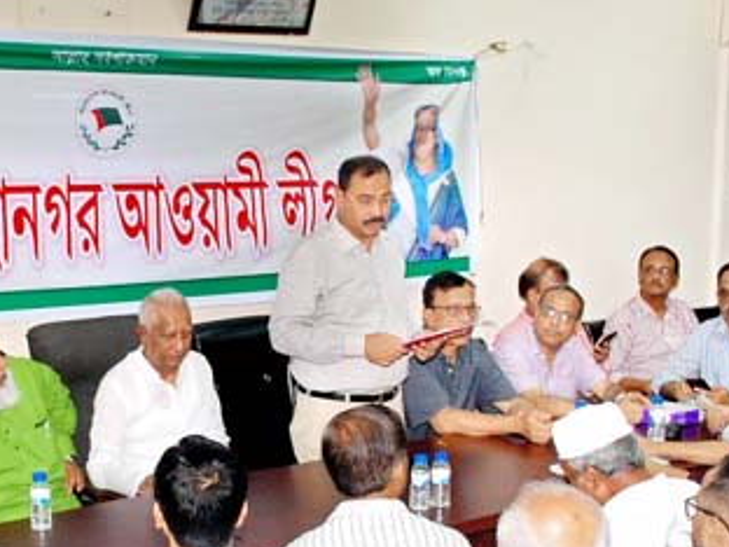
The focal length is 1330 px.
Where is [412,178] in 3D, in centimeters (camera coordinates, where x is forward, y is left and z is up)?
(620, -22, 44)

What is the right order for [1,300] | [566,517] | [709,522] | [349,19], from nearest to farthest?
[566,517] < [709,522] < [1,300] < [349,19]

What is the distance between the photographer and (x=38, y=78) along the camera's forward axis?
16.0 feet

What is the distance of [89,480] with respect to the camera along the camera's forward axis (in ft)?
13.4

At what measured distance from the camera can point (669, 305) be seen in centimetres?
615

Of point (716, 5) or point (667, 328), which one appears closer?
point (667, 328)

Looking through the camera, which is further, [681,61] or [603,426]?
[681,61]

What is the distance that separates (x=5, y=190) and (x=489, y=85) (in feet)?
8.70

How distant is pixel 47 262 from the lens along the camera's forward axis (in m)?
4.95

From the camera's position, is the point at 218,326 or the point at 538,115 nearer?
the point at 218,326

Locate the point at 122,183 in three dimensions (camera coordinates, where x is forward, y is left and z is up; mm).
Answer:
(5155, 949, 354)

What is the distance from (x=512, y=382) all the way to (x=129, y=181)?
1.67 meters

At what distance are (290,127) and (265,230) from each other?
1.51 ft

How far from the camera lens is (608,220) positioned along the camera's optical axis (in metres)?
7.21

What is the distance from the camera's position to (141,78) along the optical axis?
5.20 meters

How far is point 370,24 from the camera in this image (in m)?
5.99

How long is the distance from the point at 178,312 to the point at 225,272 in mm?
1490

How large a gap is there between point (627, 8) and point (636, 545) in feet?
15.2

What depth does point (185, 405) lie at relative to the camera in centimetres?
416

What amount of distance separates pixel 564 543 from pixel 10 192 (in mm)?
3255

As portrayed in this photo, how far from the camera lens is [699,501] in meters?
2.53

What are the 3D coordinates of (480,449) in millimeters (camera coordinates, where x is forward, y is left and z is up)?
(4233, -361, -556)

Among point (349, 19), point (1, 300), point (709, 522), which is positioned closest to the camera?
point (709, 522)
